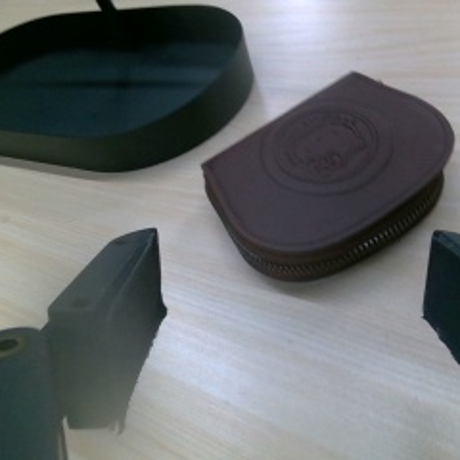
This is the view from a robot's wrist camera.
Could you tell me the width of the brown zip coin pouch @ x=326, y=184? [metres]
0.109

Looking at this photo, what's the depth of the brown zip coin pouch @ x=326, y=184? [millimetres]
178

